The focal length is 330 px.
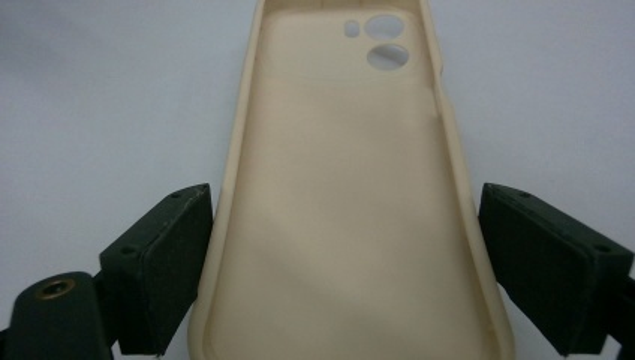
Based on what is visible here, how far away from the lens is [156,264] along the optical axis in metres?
0.06

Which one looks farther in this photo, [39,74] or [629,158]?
[39,74]

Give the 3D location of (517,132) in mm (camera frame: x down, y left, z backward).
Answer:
(-21, -90, -146)

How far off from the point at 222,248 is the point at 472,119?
12.4 centimetres

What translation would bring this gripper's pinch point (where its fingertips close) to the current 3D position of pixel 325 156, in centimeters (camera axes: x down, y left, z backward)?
(-1.5, 0.6, -0.7)

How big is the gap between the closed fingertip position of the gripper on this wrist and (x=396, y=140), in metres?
0.03

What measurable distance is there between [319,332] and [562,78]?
0.574 ft

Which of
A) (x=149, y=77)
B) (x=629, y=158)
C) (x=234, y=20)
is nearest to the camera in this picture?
(x=629, y=158)

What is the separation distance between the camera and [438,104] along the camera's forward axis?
134mm

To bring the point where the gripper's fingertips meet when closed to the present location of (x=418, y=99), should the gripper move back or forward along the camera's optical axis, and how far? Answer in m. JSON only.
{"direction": "forward", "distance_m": 0.028}

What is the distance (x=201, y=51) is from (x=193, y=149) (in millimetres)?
67

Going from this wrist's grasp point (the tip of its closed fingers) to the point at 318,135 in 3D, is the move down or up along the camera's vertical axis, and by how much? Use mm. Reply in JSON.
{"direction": "up", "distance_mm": 24}

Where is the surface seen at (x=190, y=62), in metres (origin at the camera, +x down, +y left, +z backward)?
(-0.062, 0.067, -0.171)

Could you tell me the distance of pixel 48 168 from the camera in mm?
135

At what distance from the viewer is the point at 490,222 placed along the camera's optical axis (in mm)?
87

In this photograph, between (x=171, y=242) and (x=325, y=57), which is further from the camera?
(x=325, y=57)

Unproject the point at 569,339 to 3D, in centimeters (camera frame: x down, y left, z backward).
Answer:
(3.1, -4.9, -6.3)

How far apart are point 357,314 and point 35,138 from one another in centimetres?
15.8

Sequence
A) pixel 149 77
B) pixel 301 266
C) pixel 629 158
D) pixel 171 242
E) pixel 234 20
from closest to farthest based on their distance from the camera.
pixel 171 242 < pixel 301 266 < pixel 629 158 < pixel 149 77 < pixel 234 20

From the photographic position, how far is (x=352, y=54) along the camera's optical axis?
0.17m

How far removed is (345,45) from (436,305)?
0.436 feet

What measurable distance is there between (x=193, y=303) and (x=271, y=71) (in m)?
0.11

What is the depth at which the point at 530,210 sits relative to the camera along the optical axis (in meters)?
0.07

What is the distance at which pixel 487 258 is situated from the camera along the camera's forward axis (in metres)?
0.09

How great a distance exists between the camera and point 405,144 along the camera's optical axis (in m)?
0.12

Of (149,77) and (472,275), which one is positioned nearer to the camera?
(472,275)

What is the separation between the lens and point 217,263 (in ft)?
0.29
